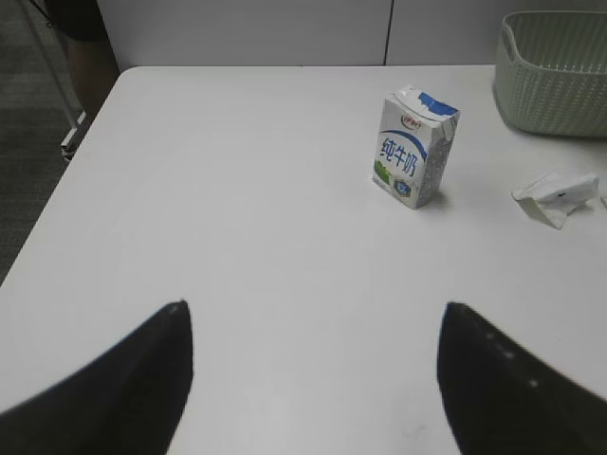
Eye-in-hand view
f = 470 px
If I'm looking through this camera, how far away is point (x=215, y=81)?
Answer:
64.8 centimeters
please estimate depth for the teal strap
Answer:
Not in frame
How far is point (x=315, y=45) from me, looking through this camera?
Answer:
65.8 centimeters
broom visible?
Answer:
No
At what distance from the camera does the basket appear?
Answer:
49.4 centimeters
